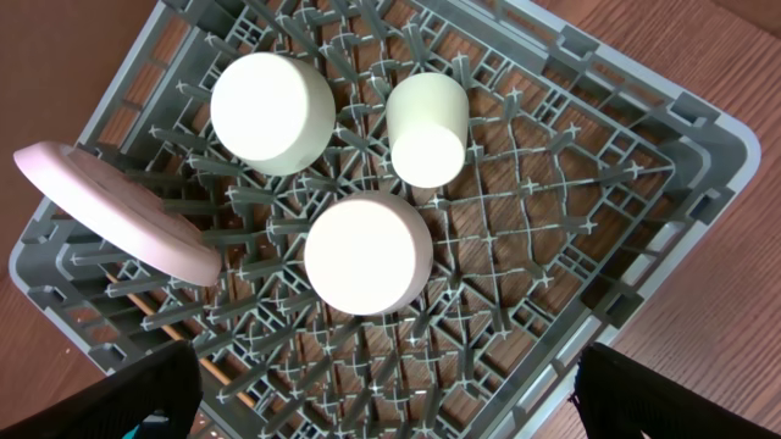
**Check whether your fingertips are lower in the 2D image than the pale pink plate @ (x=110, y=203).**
Yep

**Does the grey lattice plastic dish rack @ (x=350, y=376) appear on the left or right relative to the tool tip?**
left

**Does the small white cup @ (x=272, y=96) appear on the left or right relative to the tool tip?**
left

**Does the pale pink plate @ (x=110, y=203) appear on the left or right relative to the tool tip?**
left

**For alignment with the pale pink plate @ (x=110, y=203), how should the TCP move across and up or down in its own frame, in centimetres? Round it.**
left: 20 / down: 3

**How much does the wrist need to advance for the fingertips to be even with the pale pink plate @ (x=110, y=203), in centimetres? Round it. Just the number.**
18

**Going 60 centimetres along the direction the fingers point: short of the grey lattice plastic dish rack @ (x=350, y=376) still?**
Nope

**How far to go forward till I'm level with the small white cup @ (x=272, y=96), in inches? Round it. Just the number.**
12

